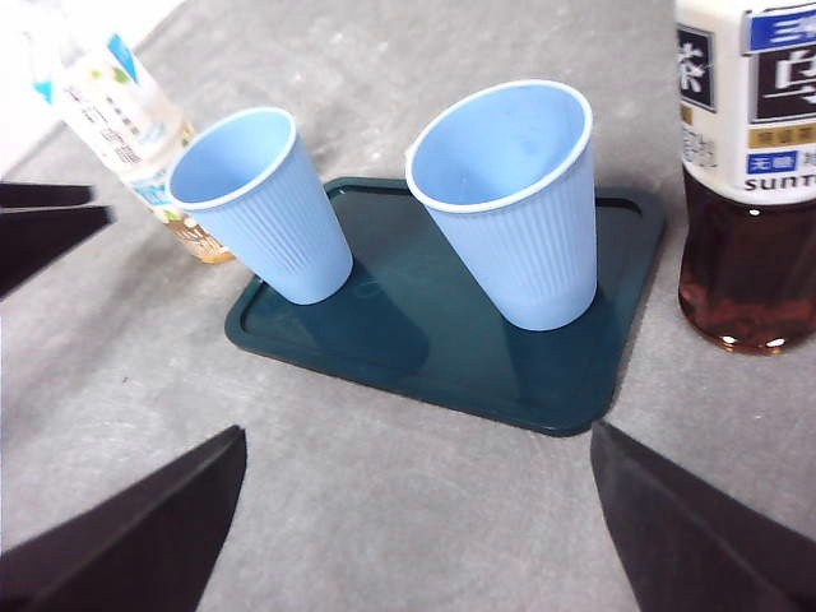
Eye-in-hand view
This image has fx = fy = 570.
If only the gripper can move, must it move right to line up with the blue cup located at (298,251)?
[A] No
[B] Yes
Answer: A
Keeping the blue cup located at (298,251) where it is, which way must the bottle located at (89,77) be moved to reach it, right or left?
[A] right
[B] left
Answer: A
In terms of the image's left and right, which way does the bottle located at (89,77) go to reach the tray located at (412,328)?
[A] right
[B] left
Answer: A
Picture-wise, is the tray located at (412,328) up or down from the bottle located at (89,77)?
[A] up
[B] down
Answer: B
Assuming the blue cup located at (298,251) stays put, should the bottle located at (89,77) be carried down or up in the picture to reach it?
[A] down
[B] up
Answer: A
